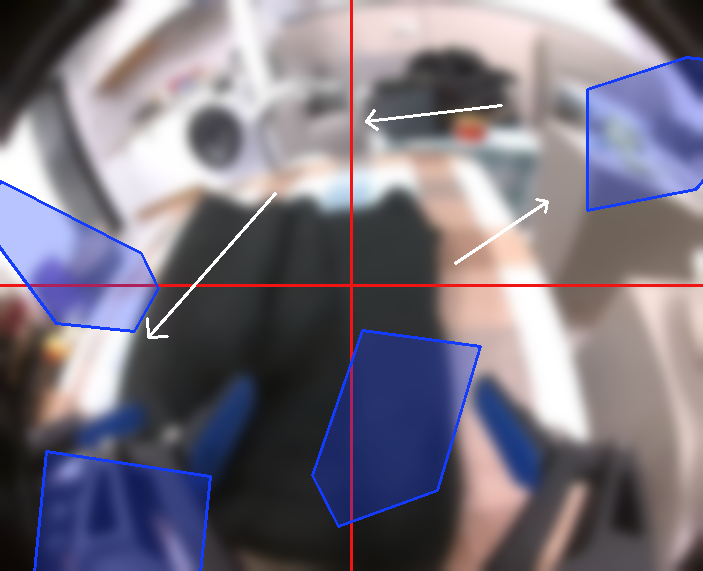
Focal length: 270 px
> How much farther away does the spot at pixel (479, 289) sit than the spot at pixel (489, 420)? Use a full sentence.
With the spot at pixel (489, 420) set to zero depth, the spot at pixel (479, 289) sits at 11.6 cm.
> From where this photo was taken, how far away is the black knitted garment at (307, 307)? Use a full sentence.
In camera coordinates, the black knitted garment at (307, 307) has a depth of 20.5 cm.
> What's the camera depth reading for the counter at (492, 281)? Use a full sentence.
The photo places the counter at (492, 281) at a depth of 20.7 cm.
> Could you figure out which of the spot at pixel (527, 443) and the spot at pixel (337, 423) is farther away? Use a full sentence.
When the spot at pixel (527, 443) and the spot at pixel (337, 423) are compared by camera distance, the farther is the spot at pixel (337, 423).
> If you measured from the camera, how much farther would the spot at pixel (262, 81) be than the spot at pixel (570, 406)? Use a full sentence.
From the camera, the spot at pixel (262, 81) is more distant than the spot at pixel (570, 406) by 114.4 cm.
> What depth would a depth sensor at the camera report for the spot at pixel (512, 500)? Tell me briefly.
The depth of the spot at pixel (512, 500) is 10.3 cm.
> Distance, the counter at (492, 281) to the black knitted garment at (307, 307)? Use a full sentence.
The estimated distance from the black knitted garment at (307, 307) to the counter at (492, 281) is 15.3 cm.
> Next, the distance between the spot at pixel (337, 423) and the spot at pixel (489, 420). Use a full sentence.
Measured in 3D, the distance from the spot at pixel (337, 423) to the spot at pixel (489, 420) is 9.3 cm.
